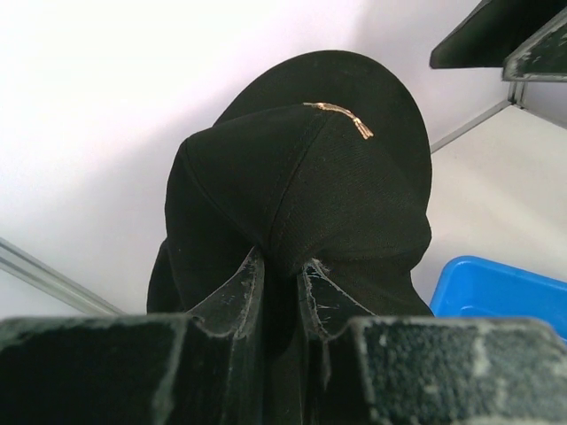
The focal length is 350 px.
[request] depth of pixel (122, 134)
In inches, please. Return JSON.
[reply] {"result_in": 22.7}
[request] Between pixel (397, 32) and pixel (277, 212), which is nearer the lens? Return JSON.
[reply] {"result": "pixel (277, 212)"}
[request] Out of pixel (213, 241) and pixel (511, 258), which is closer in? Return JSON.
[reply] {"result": "pixel (213, 241)"}
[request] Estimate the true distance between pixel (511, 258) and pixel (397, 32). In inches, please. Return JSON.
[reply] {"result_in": 19.9}
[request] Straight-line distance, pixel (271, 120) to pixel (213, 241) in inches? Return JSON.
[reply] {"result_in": 2.3}
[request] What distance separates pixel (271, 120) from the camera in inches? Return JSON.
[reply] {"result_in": 6.0}
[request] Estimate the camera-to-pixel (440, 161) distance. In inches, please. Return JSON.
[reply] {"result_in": 35.3}
